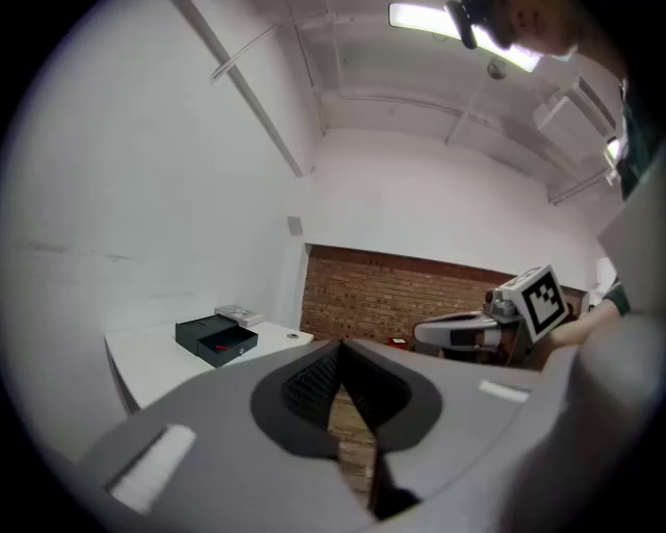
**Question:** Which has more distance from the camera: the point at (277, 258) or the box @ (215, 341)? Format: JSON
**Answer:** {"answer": "point at (277, 258)"}

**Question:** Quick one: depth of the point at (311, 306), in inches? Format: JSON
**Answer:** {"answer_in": 70.0}

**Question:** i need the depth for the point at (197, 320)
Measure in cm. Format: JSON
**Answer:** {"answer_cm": 52.5}

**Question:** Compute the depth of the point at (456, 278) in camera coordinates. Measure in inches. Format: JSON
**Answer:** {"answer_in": 61.6}

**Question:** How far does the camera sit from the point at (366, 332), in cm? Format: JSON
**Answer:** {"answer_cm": 165.9}

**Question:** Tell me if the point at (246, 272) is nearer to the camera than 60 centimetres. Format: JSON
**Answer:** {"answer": false}

